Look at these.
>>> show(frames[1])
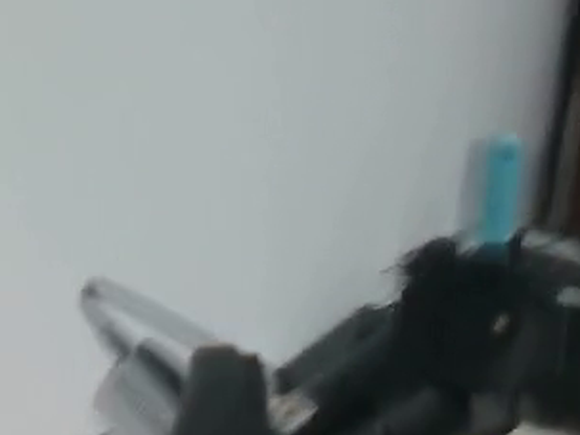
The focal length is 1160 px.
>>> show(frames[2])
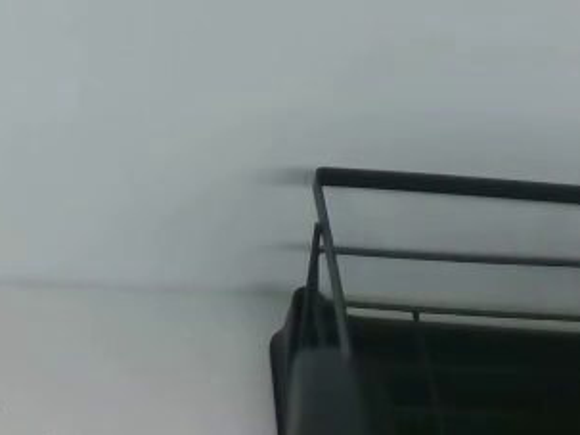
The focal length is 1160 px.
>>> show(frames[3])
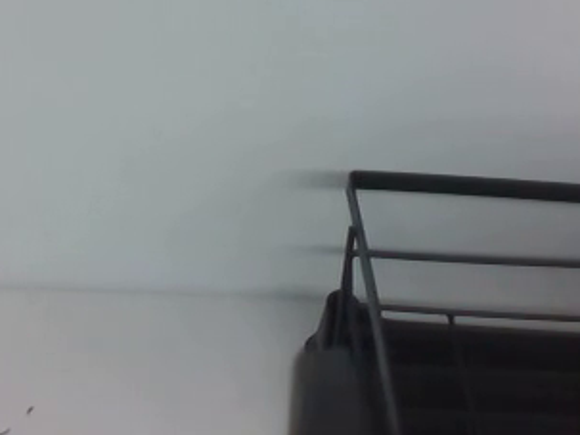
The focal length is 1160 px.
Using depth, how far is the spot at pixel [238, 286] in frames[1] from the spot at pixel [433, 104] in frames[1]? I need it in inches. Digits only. 27.2
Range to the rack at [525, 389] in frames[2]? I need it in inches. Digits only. 26.7
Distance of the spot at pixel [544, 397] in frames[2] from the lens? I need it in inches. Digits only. 26.6
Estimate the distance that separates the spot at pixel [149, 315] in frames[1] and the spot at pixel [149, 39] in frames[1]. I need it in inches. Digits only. 9.9
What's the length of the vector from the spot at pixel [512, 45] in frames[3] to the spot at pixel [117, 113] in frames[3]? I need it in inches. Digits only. 7.8
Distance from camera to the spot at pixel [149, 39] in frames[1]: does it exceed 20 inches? Yes
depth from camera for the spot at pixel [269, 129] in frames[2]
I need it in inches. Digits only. 23.8
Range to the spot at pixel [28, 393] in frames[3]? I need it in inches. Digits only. 24.7
